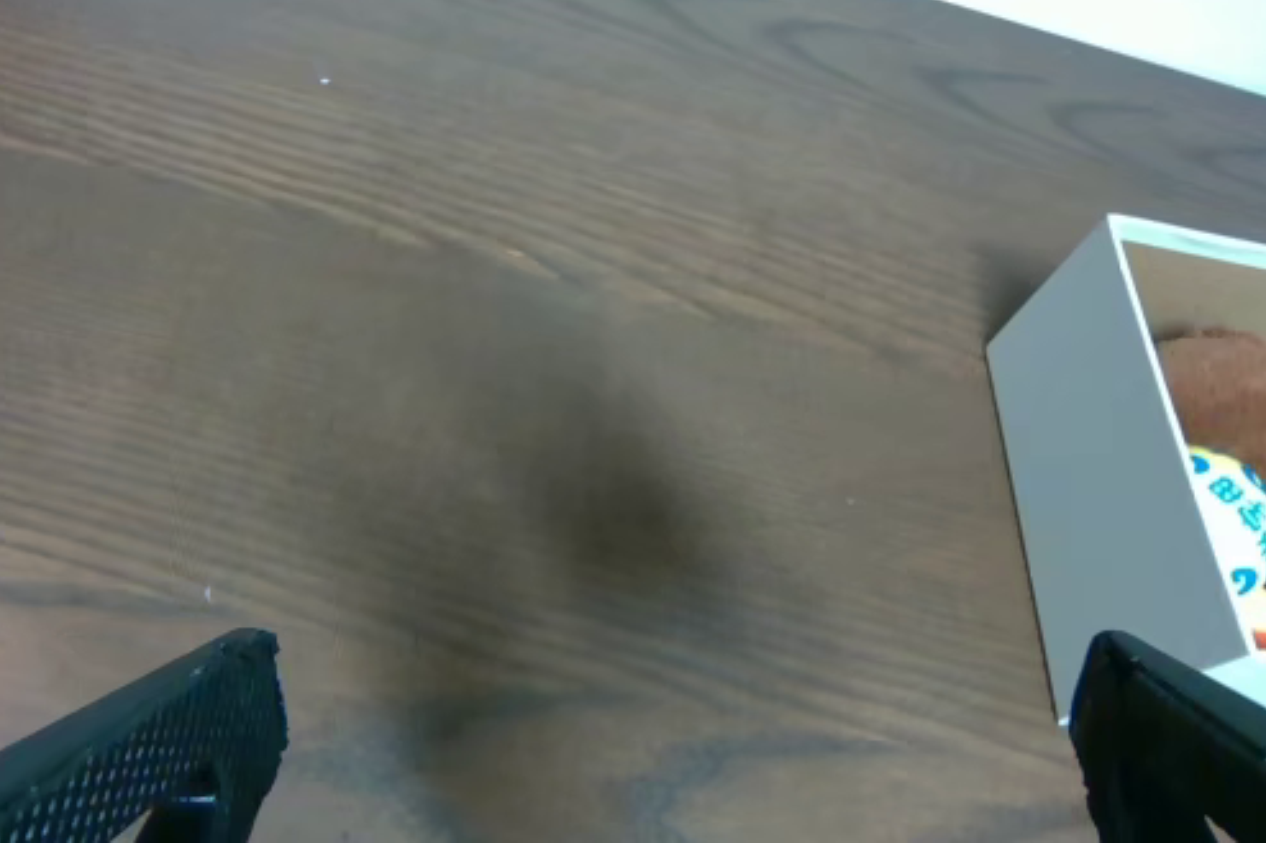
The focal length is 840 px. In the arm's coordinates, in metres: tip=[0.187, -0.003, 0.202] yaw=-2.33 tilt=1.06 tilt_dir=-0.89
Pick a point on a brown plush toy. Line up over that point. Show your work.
Brown plush toy: pixel (1257, 406)
Going straight down, the gripper lands: below the image
Error right in the image ≈ 0.269 m
Error up in the image ≈ 0.151 m
Image right, in the arm's axes = (cos(yaw), sin(yaw)) = (cos(-2.33), sin(-2.33)) = (-0.688, -0.725)
Image up, in the arm's axes = (-sin(yaw), cos(yaw)) = (0.725, -0.688)
Move = error right · image right + error up · image up = 0.269 · (-0.688, -0.725) + 0.151 · (0.725, -0.688) = (-0.076, -0.299) m
Target = tip + move = (0.187, -0.003) + (-0.076, -0.299) = (0.111, -0.302) m
Distance to move = √((-0.076)² + (-0.299)²) = 0.309 m
Already lined up (within 0.02 m)? 0.309 ≥ 0.02, so no
